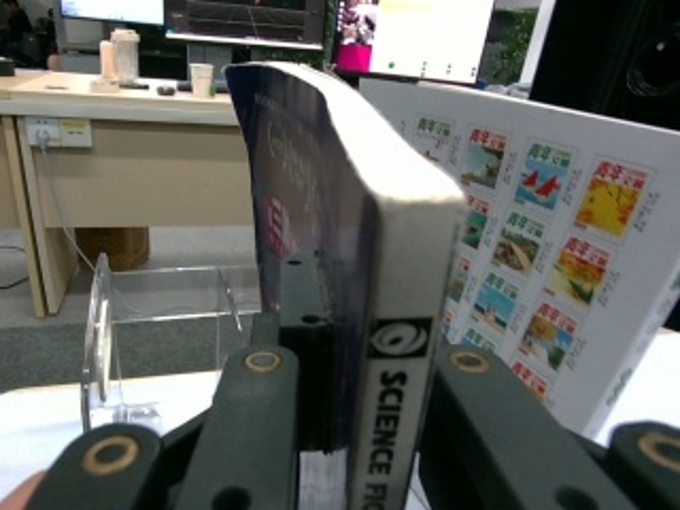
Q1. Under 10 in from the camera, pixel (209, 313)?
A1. No.

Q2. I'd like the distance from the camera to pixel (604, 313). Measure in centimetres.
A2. Estimated at 21.5 cm.

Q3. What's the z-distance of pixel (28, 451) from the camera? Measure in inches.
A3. Depth: 12.1 in.

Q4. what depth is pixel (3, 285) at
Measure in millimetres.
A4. Somewhere near 1615 mm.

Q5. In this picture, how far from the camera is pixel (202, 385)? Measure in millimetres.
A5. Estimated at 397 mm.

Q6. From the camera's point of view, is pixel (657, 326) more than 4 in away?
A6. Yes.

